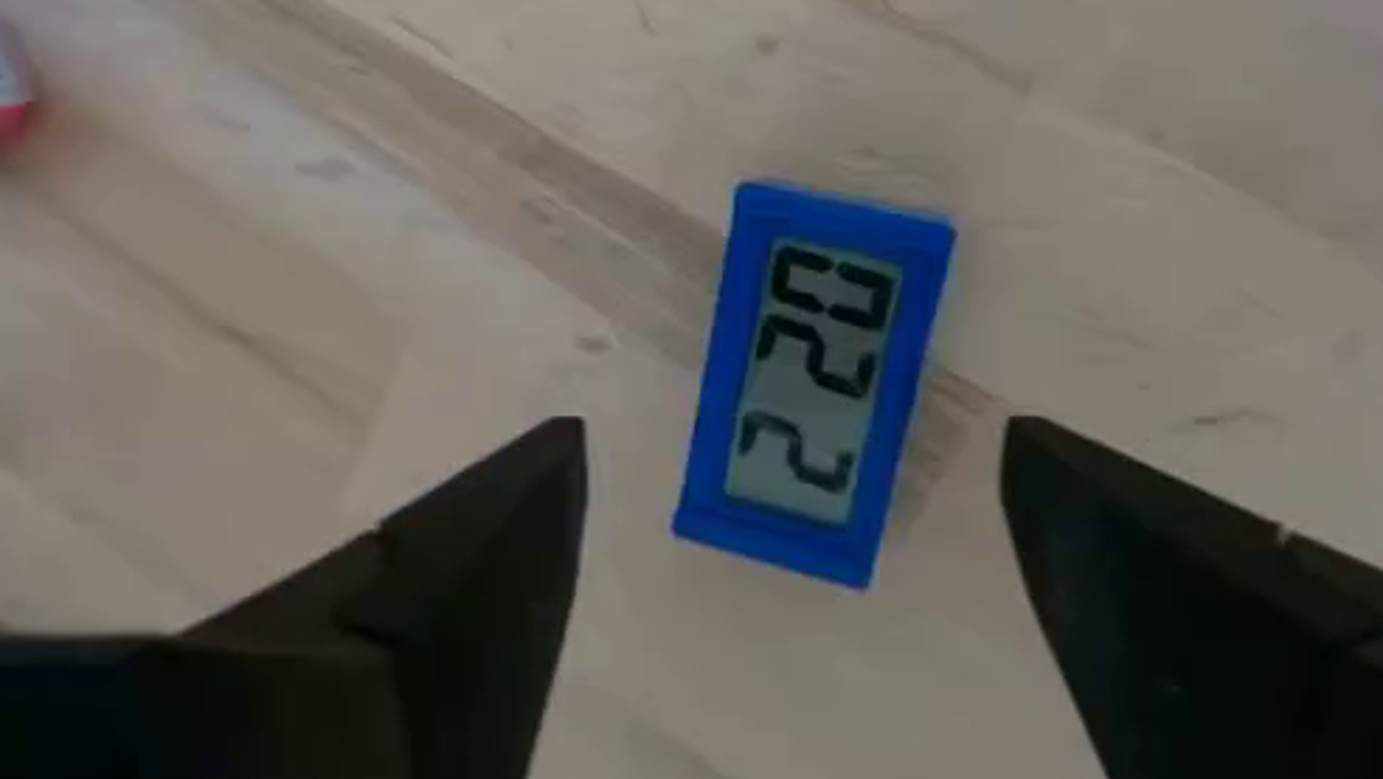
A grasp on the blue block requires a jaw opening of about 3.3 cm.
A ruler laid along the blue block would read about 6.1 cm.
